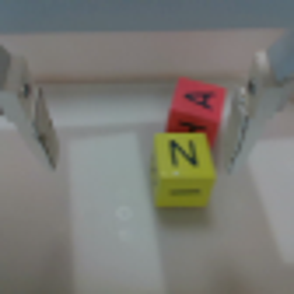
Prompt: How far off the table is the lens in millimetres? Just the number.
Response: 213

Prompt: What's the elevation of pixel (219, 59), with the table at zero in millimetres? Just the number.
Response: 16

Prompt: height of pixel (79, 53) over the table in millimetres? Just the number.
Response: 24

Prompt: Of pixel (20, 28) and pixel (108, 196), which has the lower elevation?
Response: pixel (108, 196)

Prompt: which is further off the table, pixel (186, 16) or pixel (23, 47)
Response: pixel (186, 16)

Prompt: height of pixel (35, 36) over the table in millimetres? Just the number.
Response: 38

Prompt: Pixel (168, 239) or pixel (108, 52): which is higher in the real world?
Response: pixel (108, 52)

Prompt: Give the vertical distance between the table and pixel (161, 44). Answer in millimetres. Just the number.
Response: 31

